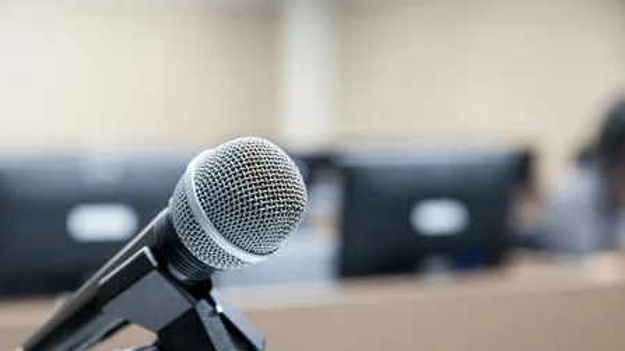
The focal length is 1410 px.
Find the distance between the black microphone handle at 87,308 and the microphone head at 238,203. 9.4 centimetres.
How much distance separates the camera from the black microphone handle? 60.7 centimetres.
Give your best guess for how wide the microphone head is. 5.4 centimetres.
